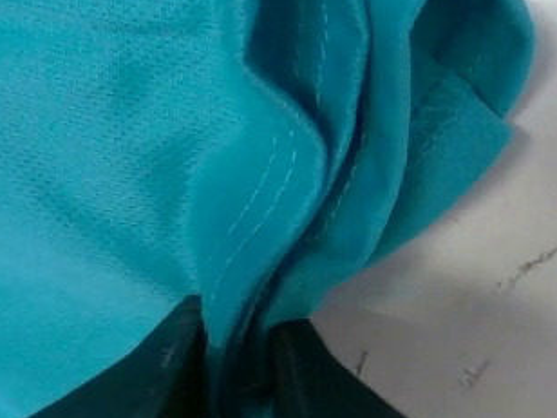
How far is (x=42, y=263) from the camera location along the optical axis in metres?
0.161

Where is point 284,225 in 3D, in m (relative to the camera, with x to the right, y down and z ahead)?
(0.001, 0.003, 0.122)

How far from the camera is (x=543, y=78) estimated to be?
123mm

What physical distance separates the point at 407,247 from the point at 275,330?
33 millimetres

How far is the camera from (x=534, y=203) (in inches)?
5.06

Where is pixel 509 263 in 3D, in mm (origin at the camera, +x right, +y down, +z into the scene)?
(43, 10, 132)

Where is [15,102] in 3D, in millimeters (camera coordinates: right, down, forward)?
(-57, -23, 152)

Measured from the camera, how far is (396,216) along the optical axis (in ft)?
0.425

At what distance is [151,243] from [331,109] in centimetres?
5.2

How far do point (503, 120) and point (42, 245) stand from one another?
0.332 feet

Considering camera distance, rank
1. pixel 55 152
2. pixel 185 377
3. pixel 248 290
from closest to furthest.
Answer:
pixel 185 377, pixel 248 290, pixel 55 152

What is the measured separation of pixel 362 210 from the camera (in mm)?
124

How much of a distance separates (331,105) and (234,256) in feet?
0.104

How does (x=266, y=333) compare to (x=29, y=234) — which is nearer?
(x=266, y=333)

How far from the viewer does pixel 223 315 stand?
0.419 ft

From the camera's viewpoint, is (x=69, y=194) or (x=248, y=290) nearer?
(x=248, y=290)

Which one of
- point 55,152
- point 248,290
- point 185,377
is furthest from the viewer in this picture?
point 55,152

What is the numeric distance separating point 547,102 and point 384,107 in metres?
0.030

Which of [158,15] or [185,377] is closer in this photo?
[185,377]

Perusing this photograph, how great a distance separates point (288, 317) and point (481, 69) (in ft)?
0.181

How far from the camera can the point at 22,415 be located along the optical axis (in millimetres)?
175

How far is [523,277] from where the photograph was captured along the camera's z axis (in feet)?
0.434

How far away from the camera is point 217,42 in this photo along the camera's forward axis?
133 millimetres
